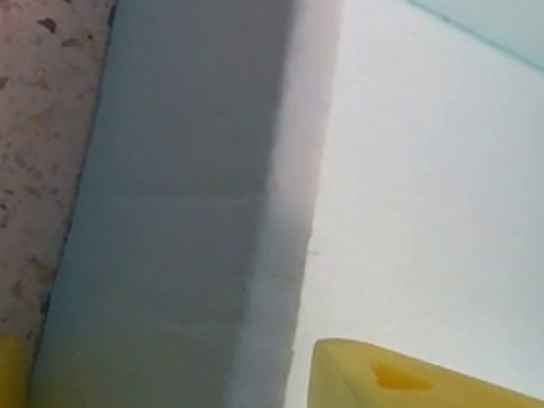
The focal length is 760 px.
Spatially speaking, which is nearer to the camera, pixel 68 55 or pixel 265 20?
pixel 265 20

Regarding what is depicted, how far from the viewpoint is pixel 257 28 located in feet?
0.255

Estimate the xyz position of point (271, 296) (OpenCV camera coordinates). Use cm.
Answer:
(0.0, 0.8, 7.1)

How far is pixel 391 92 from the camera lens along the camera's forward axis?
13.8 centimetres

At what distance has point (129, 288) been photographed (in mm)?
85

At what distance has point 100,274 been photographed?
0.091 m

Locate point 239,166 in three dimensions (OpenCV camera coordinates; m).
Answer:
(-0.003, -0.004, 0.075)

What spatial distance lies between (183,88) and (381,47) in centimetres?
6.0

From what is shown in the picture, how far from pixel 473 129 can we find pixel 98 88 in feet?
0.257

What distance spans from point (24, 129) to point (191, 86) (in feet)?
0.087

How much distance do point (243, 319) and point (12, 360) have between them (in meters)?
0.032

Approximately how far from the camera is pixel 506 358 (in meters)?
0.153

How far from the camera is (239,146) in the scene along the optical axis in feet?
0.249

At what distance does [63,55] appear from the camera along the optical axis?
0.330 ft

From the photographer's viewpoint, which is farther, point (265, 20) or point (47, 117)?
point (47, 117)

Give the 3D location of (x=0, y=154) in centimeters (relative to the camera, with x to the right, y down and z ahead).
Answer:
(-3.5, -0.6, 9.5)

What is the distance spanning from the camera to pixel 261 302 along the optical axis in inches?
2.77

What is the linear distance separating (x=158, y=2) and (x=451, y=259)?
0.076m

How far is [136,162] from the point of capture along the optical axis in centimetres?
9.1
